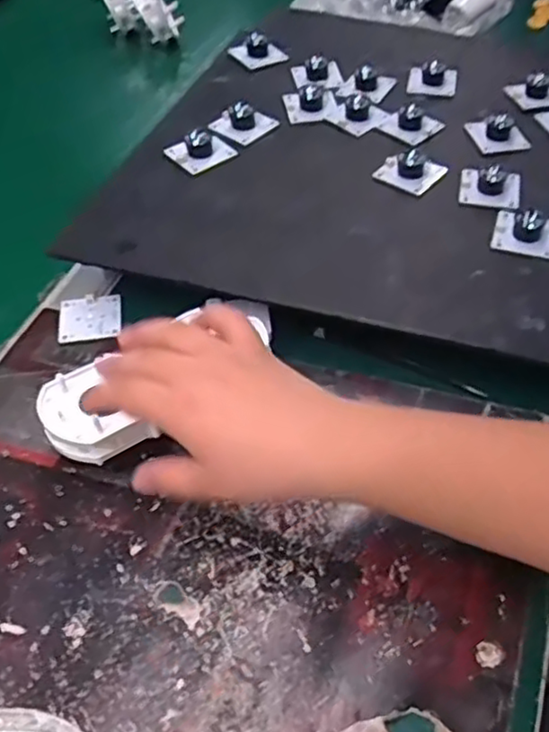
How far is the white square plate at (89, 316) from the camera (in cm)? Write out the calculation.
Endpoints: (58, 319), (121, 319)
Real size ~ 4.5 cm
Size in pixels = 121 - 58 = 63 px
Focal length ~ 670 px
Distance = focal length * real size / size in pixels = 670 * 4.5 / 63 = 47.9 cm
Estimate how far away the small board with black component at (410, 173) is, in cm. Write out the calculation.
Endpoints: (387, 158), (432, 186)
Real size ~ 4.2 cm
Size in pixels = sqrt((432 - 387)**2 + (186 - 158)**2) = 53 px
Distance = focal length * real size / size in pixels = 670 * 4.2 / 53 = 53.1 cm
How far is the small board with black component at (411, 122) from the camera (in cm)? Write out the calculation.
Endpoints: (379, 130), (444, 125)
Real size ~ 5.4 cm
Size in pixels = sqrt((444 - 379)**2 + (130 - 125)**2) = 65 px
Distance = focal length * real size / size in pixels = 670 * 5.4 / 65 = 55.7 cm
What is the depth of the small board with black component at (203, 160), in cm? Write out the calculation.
Endpoints: (163, 150), (237, 154)
Real size ~ 5.9 cm
Size in pixels = sqrt((237 - 163)**2 + (154 - 150)**2) = 74 px
Distance = focal length * real size / size in pixels = 670 * 5.9 / 74 = 53.4 cm
